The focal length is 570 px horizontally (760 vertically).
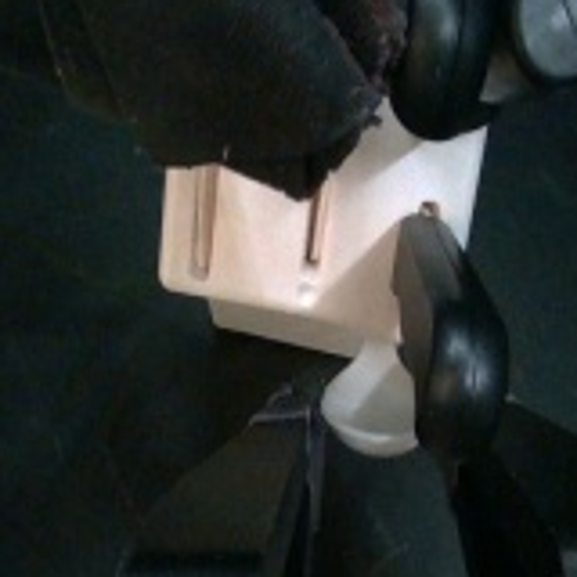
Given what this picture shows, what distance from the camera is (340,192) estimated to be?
0.118 metres

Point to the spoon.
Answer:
(448, 358)

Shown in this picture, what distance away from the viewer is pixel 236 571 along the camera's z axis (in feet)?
0.236

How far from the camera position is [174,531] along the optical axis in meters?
0.079

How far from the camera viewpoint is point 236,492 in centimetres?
8.8

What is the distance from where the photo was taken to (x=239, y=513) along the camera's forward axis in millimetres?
82

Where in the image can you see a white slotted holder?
[290, 250]

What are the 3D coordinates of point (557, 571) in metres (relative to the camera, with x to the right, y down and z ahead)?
(0.035, 0.027, 0.069)

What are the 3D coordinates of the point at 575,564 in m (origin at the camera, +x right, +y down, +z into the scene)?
(0.036, 0.026, 0.067)

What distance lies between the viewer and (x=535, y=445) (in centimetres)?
9.2

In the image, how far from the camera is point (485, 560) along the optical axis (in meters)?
0.108

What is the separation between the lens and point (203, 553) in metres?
0.074
